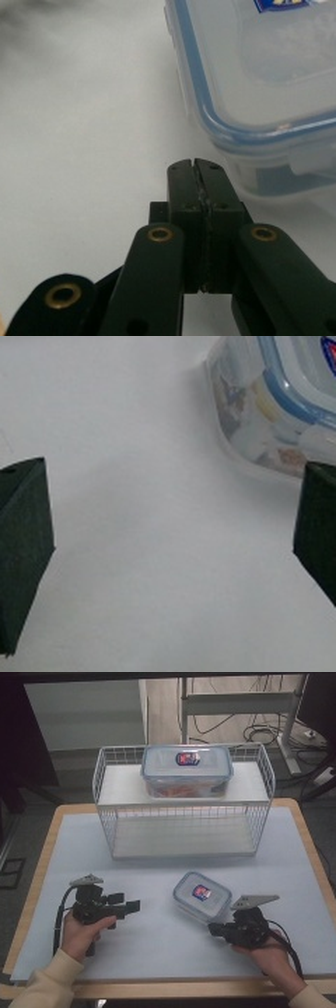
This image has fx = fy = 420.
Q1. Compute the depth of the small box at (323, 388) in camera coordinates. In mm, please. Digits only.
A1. 197

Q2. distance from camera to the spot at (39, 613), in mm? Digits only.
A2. 130

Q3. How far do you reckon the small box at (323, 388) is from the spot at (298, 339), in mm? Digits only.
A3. 31

